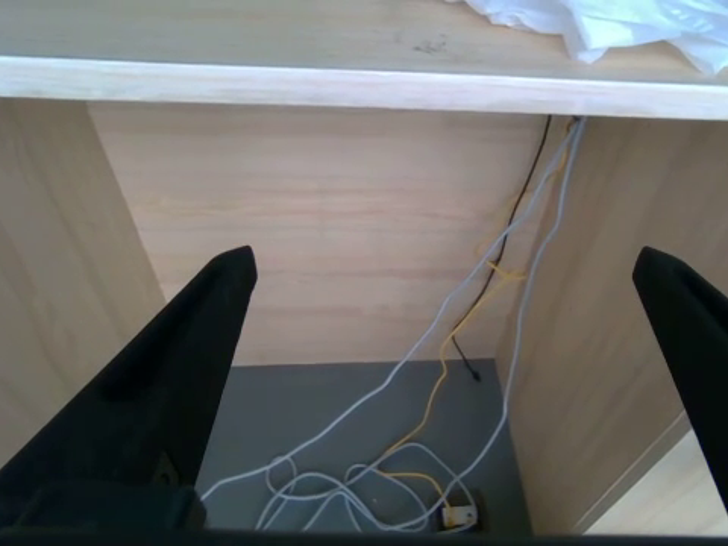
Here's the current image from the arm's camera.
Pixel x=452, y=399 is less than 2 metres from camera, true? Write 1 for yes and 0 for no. 1
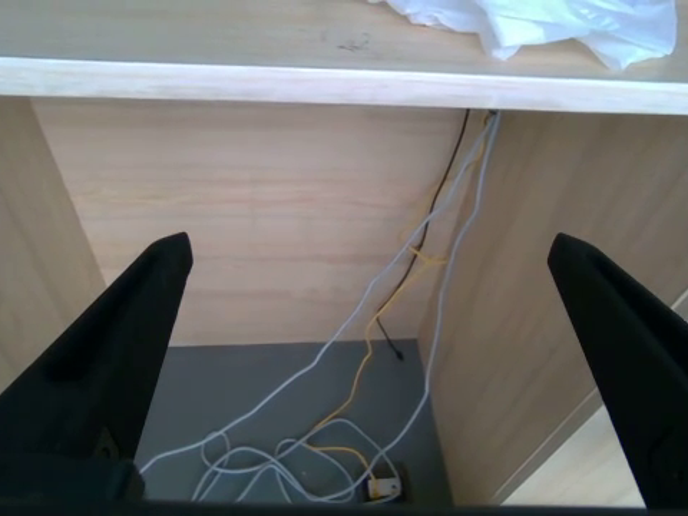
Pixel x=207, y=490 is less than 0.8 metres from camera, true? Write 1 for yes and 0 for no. 0
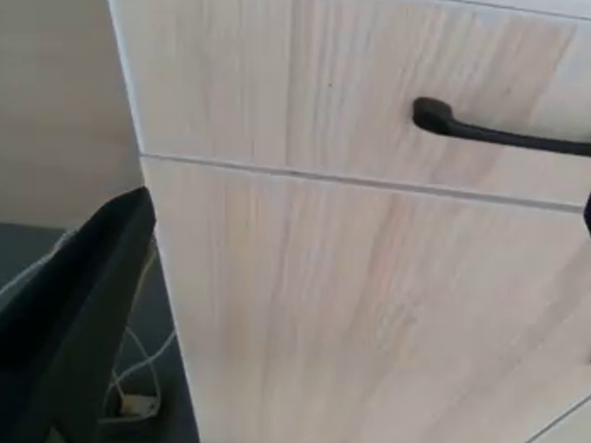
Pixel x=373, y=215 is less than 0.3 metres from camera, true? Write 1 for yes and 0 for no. 0
